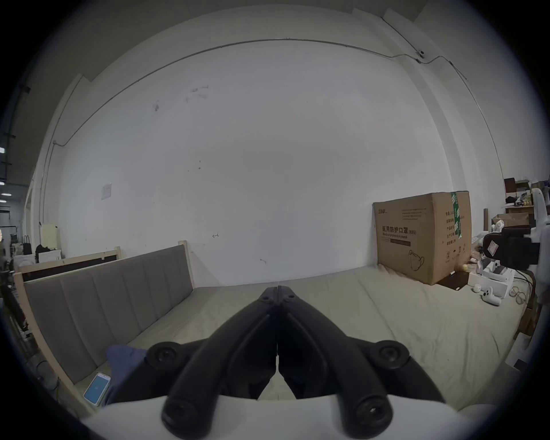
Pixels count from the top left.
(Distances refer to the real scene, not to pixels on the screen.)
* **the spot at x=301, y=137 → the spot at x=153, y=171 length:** 132.0 cm.
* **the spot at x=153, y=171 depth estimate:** 116.5 cm.
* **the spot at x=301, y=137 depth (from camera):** 116.7 cm.
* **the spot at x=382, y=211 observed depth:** 106.1 cm.
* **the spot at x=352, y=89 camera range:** 115.9 cm.
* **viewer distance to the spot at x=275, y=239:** 116.6 cm.
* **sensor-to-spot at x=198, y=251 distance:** 116.2 cm.
